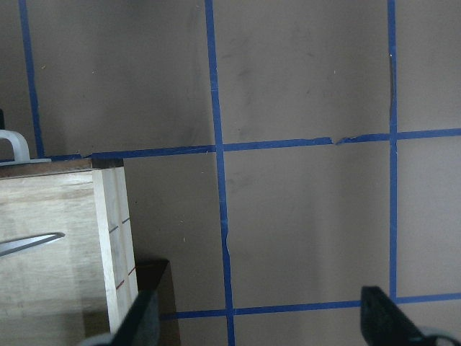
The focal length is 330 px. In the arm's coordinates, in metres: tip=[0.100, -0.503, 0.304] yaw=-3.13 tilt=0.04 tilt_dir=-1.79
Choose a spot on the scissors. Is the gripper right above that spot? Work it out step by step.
Scissors: pixel (10, 246)
Spot straight below the gripper: (240, 201)
Gap right in the image ≈ -0.246 m
Gap up in the image ≈ -0.027 m
Image right, in the arm's axes = (cos(yaw), sin(yaw)) = (cos(-3.13), sin(-3.13)) = (-1.000, -0.012)
Image up, in the arm's axes = (-sin(yaw), cos(yaw)) = (0.012, -1.000)
Move = gap right × image right + gap up × image up = -0.246 × (-1.000, -0.012) + (-0.027) × (0.012, -1.000) = (0.246, 0.030) m
Target = tip + move = (0.100, -0.503) + (0.246, 0.030) = (0.346, -0.473) m
Length of the move = √(0.246² + 0.030²) = 0.248 m
Lined up (within 0.02 m)? 0.248 ≥ 0.02, so no
